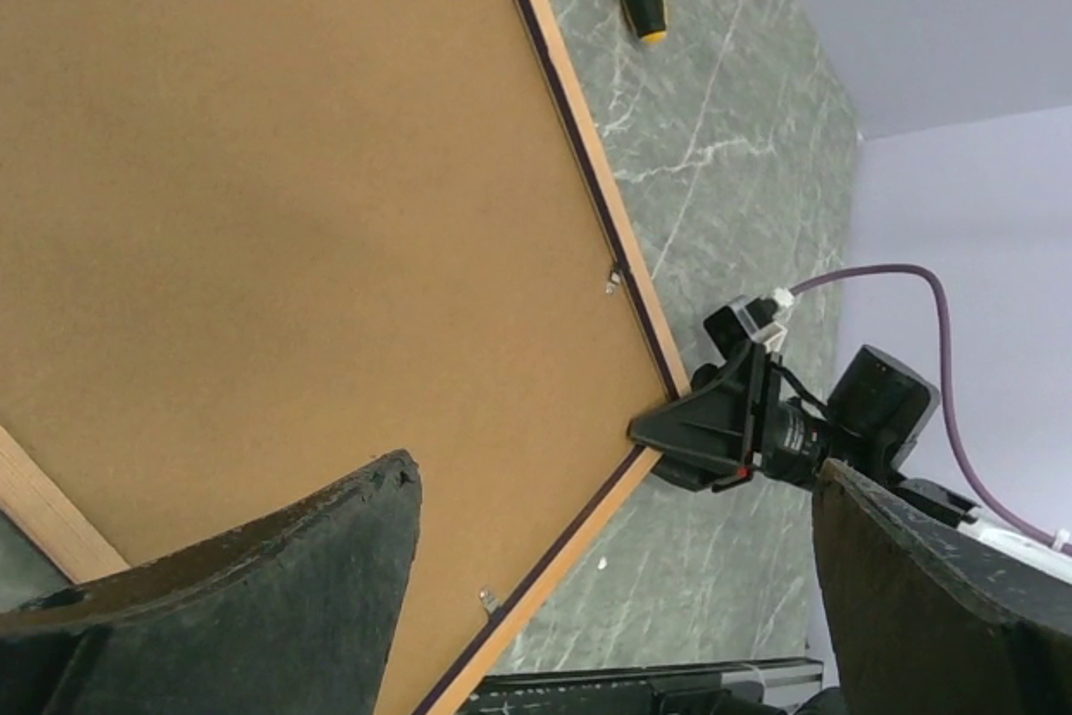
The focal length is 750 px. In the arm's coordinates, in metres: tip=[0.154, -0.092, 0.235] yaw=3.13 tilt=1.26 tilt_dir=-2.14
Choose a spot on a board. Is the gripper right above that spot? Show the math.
Board: pixel (274, 254)
Spot straight below the gripper: (123, 441)
Error right in the image ≈ 0.050 m
Error up in the image ≈ 0.077 m
Image right, in the arm's axes = (cos(yaw), sin(yaw)) = (cos(3.13), sin(3.13)) = (-1.000, 0.012)
Image up, in the arm's axes = (-sin(yaw), cos(yaw)) = (-0.012, -1.000)
Move = error right * image right + error up * image up = 0.050 * (-1.000, 0.012) + 0.077 * (-0.012, -1.000) = (-0.051, -0.076) m
New position = tip + move = (0.154, -0.092) + (-0.051, -0.076) = (0.103, -0.168) m
Distance to move = sqrt((-0.051)^2 + (-0.076)^2) = 0.092 m
Lined up (within 0.02 m)? 0.092 >= 0.02, so no
